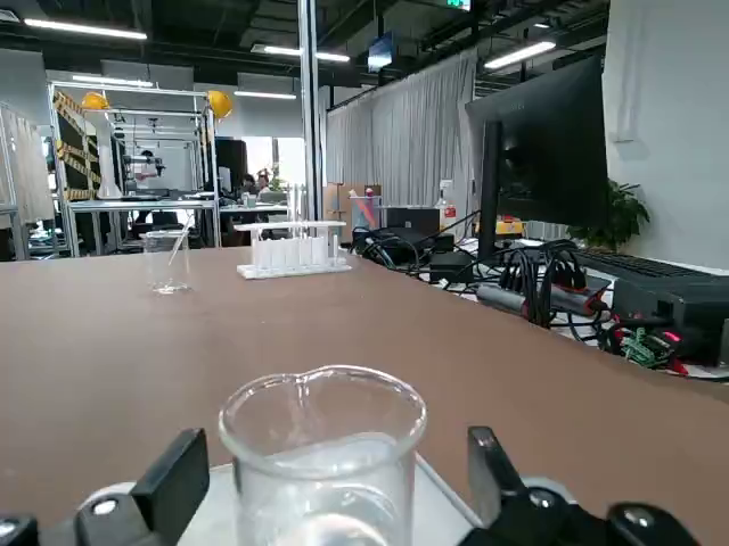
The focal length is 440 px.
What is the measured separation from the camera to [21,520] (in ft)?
0.302

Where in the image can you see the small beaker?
(322, 455)

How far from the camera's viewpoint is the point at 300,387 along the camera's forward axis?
20.6 cm

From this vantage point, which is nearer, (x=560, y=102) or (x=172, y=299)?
(x=172, y=299)

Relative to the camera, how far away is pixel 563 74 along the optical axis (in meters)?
0.862

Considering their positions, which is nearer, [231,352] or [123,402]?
[123,402]

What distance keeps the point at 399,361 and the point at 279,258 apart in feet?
1.600

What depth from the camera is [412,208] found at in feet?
3.967

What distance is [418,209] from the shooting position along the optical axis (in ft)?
3.931

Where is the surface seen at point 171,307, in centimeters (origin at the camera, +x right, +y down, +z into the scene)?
(-28.4, 4.8, 64.1)

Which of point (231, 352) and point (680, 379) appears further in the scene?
point (231, 352)

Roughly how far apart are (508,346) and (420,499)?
1.040ft

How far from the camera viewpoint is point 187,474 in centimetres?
12.3

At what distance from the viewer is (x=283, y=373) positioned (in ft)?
1.350

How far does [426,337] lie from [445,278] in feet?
1.139

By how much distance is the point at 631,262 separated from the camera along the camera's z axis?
0.954 m

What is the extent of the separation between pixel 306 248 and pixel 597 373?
23.89 inches

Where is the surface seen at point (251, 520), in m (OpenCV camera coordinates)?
(-0.040, 0.086, 0.152)
